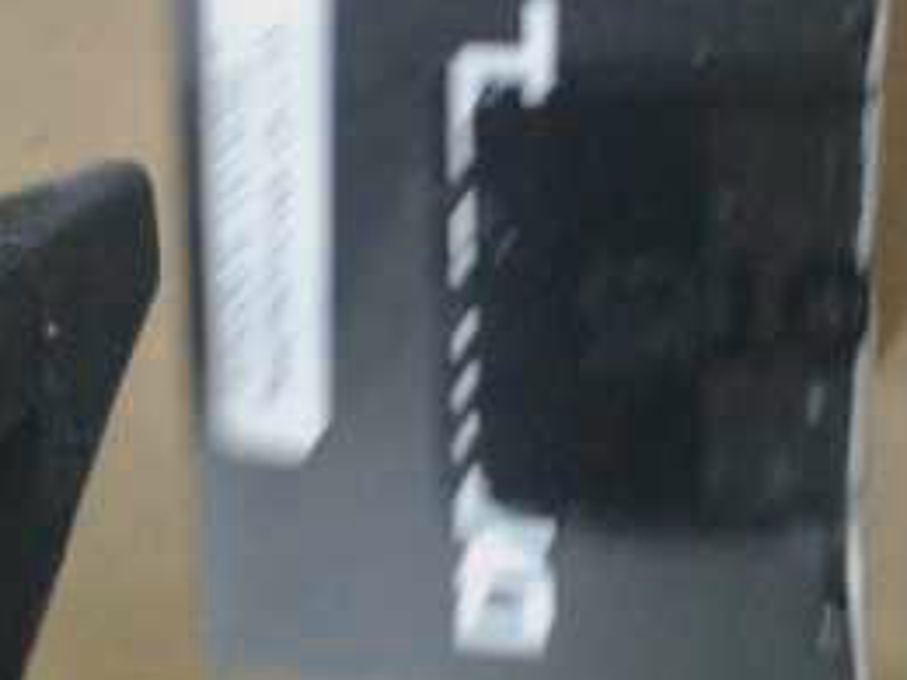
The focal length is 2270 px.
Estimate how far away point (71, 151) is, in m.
0.214
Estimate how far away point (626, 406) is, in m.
0.150
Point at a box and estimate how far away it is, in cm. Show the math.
Pixel: (528, 29)
Edge pixels: (193, 228), (870, 243)
Apparent span = √((870 − 193)² + (243 − 228)²) = 677 px
Actual span ≈ 4.5 cm
Depth = focal length × actual span ÷ apparent span = 2270 × 4.5 ÷ 677 = 15.1 cm
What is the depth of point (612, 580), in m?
0.154
